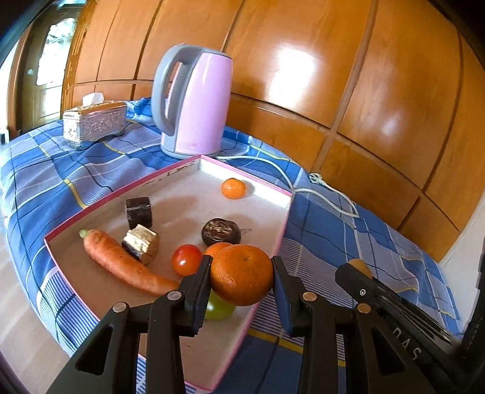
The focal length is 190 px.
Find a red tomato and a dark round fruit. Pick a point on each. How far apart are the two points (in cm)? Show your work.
Red tomato: pixel (186, 259), depth ≈ 15.1 cm
Dark round fruit: pixel (221, 232), depth ≈ 19.6 cm
Offset in the image plane ≈ 3.2 cm
Depth offset = 19.6 - 15.1 = 4.5 cm
Total distance = √(offset in the image plane² + depth offset²) = √(3.2² + 4.5²) = 5.5 cm
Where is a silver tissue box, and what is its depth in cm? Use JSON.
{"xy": [93, 124], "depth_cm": 30.9}
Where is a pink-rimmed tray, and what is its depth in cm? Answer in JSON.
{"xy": [285, 218], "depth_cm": 24.3}
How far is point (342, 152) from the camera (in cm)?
46.1
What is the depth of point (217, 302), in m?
0.126
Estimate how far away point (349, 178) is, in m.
0.486
